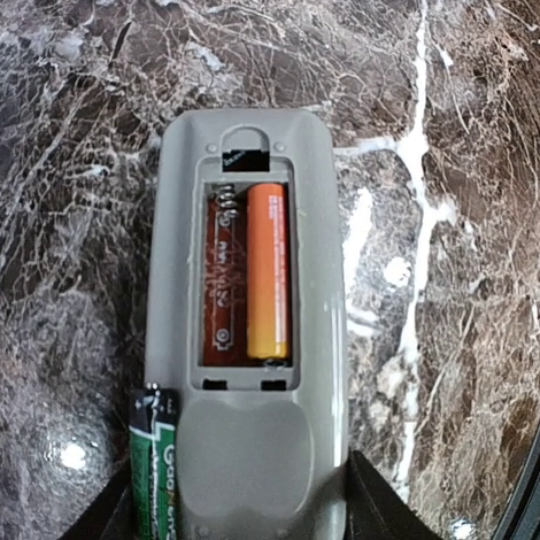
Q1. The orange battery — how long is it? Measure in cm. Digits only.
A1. 3.9

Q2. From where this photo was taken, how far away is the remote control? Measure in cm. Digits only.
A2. 7.5

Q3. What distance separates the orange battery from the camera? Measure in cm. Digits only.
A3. 8.3

